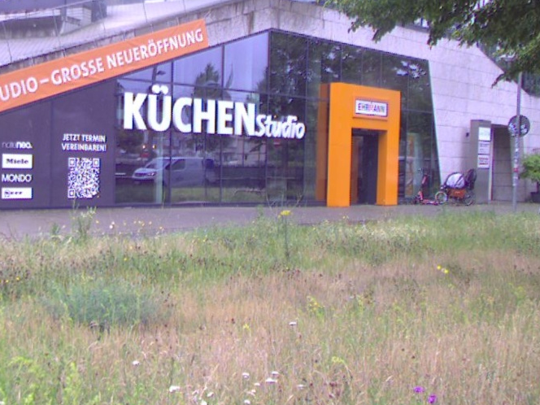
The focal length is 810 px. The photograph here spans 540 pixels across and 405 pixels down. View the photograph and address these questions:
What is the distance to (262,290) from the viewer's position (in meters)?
8.12

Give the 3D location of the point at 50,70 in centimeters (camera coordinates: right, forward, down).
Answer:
(-535, 1920, -314)

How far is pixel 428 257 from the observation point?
11565 millimetres

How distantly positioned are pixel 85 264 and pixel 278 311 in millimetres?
2571

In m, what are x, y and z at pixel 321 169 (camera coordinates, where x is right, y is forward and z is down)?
(1.65, 28.24, -1.08)

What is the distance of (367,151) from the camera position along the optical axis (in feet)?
102

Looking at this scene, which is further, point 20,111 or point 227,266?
point 20,111

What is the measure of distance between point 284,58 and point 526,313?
40.1 metres

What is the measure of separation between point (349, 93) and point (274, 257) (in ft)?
59.7

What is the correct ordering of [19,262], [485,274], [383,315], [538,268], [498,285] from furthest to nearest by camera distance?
[538,268] → [485,274] → [498,285] → [19,262] → [383,315]

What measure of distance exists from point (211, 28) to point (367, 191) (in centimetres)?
1014

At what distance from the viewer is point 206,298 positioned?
7.50 metres

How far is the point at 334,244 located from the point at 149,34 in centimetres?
1178

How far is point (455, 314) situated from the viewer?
7286 millimetres

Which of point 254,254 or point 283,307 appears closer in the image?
point 283,307

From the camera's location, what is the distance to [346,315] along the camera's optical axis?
667cm

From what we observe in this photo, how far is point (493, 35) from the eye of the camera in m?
11.2

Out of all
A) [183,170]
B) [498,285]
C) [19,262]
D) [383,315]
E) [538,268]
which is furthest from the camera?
[183,170]

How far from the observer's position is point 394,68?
52233mm

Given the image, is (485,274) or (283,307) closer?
(283,307)

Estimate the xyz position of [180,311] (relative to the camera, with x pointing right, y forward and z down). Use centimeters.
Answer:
(-75, 682, 88)

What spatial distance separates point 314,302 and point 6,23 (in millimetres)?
17600

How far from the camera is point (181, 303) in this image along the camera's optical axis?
23.4 feet
